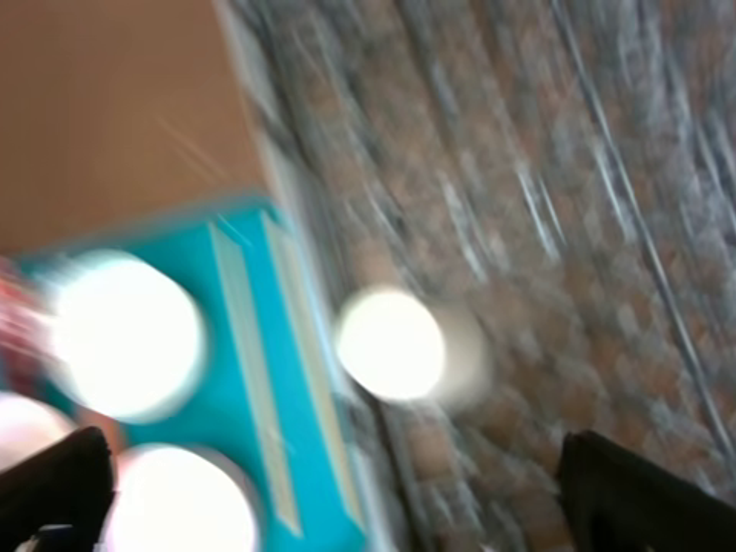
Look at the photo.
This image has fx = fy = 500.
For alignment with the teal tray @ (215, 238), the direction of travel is left.
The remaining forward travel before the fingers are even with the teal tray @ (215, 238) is 12.1 in.
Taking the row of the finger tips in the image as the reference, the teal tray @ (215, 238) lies above it.
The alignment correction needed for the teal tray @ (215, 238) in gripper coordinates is 4.0 in left and 2.8 in down.
